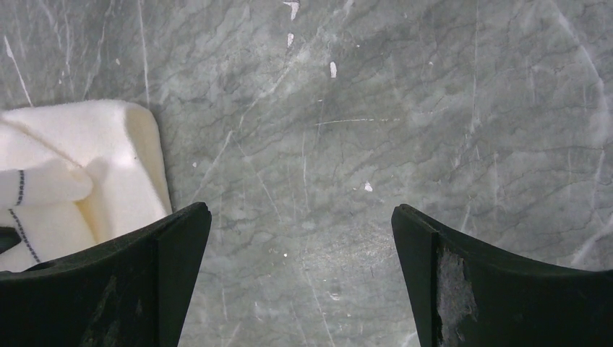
Measured from the fingertips, the towel at (84, 188) is 24 cm away.
